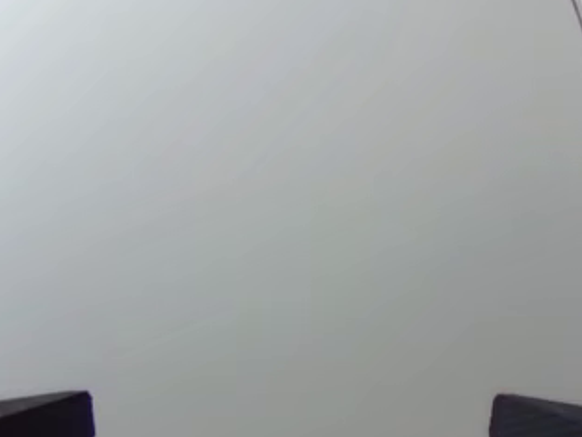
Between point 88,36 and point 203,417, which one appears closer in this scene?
point 203,417

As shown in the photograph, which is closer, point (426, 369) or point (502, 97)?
point (426, 369)

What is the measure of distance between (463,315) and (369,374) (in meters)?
0.131

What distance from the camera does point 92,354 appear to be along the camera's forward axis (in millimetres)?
653

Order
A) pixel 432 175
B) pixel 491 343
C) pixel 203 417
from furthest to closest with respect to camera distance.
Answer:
1. pixel 432 175
2. pixel 491 343
3. pixel 203 417

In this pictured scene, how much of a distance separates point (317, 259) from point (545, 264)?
0.283 meters

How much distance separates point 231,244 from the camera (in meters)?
0.708

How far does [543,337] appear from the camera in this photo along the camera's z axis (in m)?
0.705

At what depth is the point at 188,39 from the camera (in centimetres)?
79.5

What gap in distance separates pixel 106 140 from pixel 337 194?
11.05 inches

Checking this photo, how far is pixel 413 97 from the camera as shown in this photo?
79.6cm

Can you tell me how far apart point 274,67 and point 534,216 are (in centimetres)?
37.5

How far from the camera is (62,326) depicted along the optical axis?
0.659 m

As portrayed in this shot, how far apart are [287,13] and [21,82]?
1.176 feet

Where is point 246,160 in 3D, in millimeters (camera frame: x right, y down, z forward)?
(-52, -67, 745)

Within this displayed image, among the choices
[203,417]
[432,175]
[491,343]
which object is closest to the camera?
[203,417]

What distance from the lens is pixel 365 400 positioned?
0.663 m

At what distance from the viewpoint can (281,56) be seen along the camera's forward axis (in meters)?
0.798

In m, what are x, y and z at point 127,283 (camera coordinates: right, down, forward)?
(-0.179, 0.070, 0.682)

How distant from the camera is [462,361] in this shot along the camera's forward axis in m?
0.687

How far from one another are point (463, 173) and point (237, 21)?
1.152ft

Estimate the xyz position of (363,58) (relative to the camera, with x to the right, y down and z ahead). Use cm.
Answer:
(9.3, -20.8, 80.8)

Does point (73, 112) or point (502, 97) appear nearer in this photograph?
point (73, 112)
